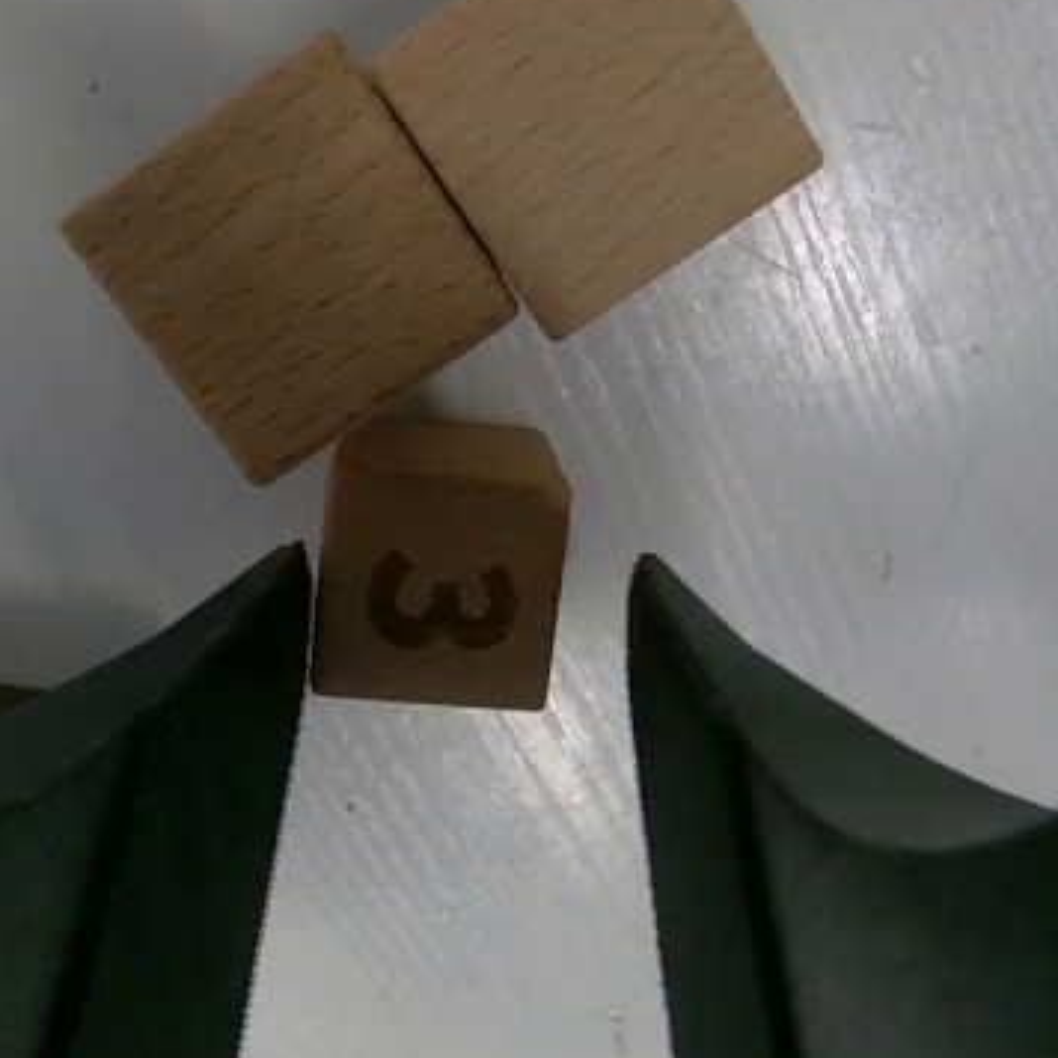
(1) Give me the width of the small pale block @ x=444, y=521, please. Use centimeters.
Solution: 2.9
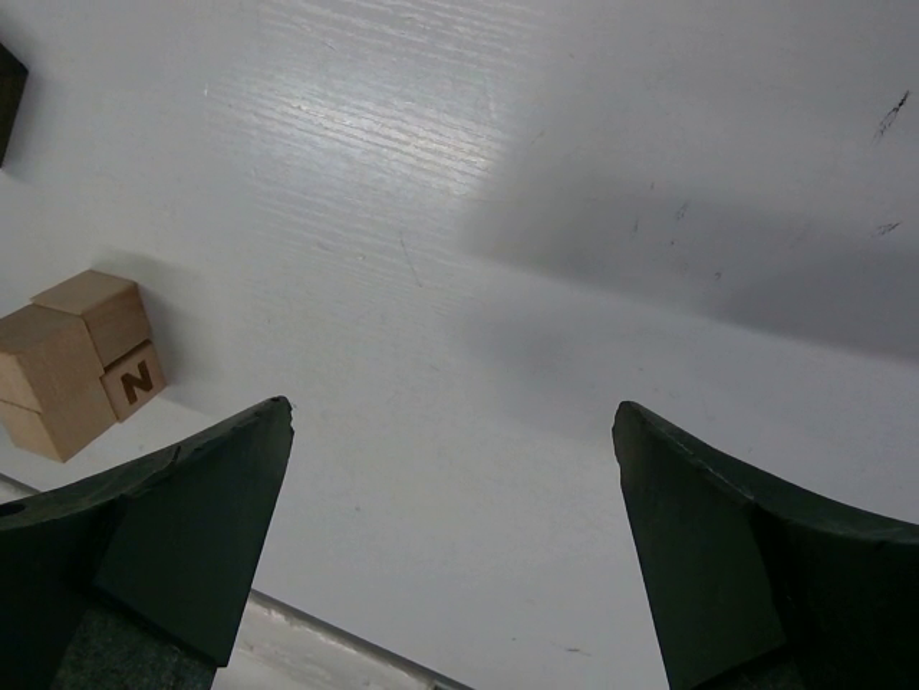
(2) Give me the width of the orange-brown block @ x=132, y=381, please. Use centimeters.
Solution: 2.8
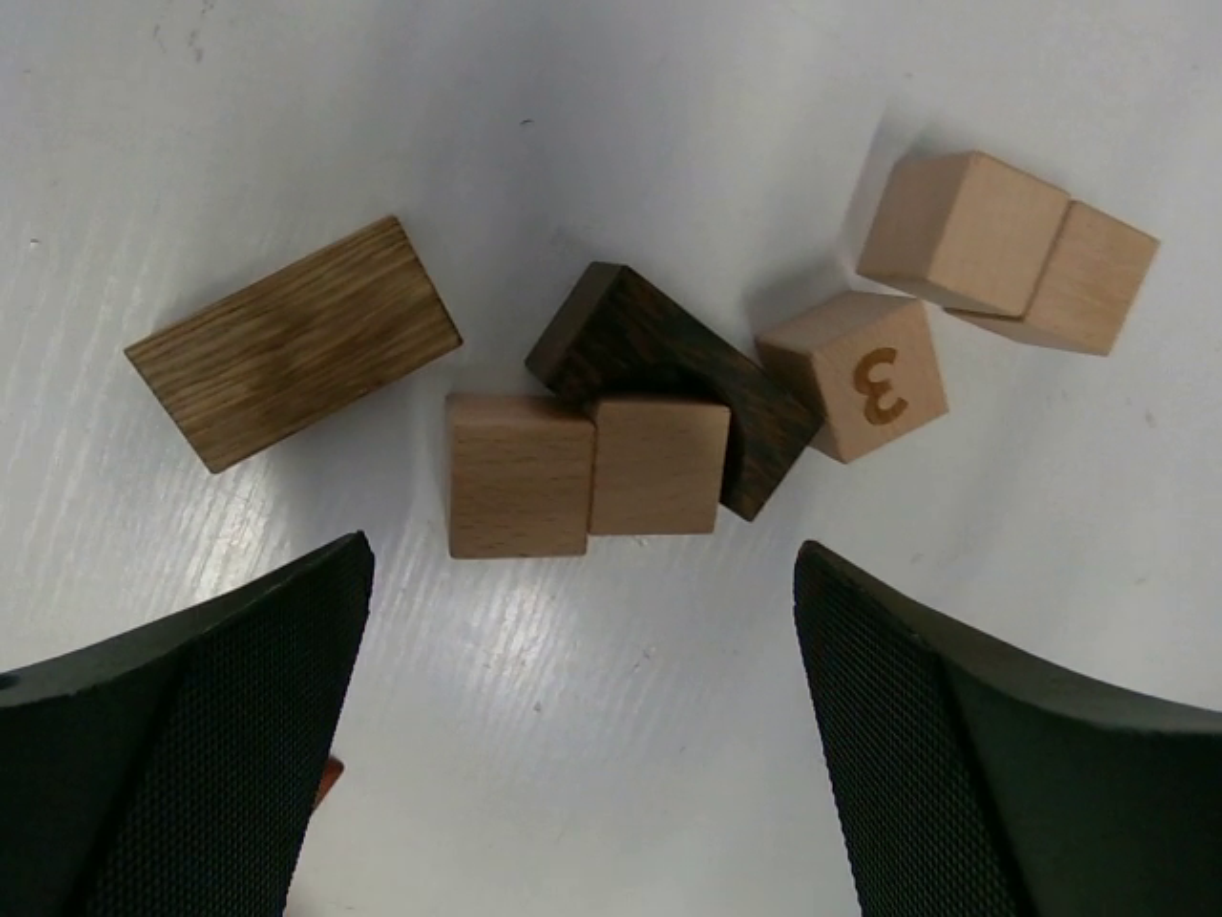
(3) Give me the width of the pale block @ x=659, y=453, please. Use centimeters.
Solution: 2.9
